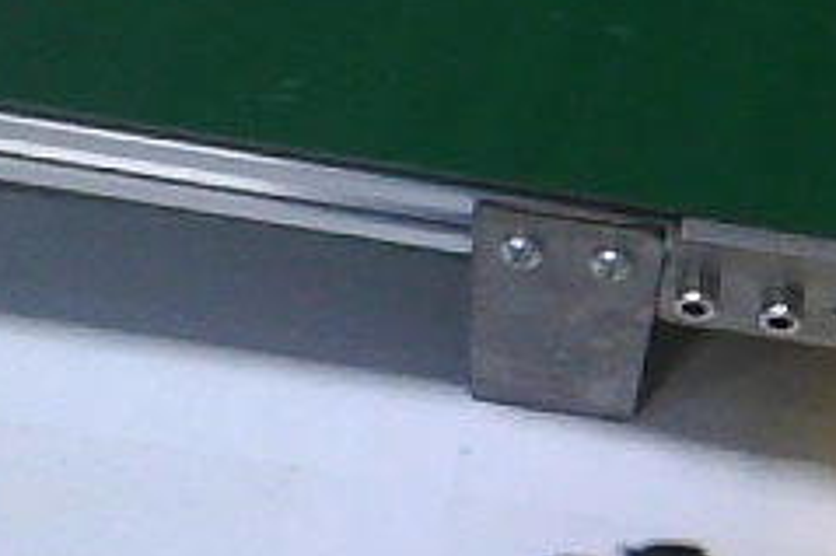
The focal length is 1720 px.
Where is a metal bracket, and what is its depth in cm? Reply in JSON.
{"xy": [561, 278], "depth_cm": 29.9}
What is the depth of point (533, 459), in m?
0.339
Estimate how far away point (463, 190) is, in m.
0.289
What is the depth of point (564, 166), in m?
0.291
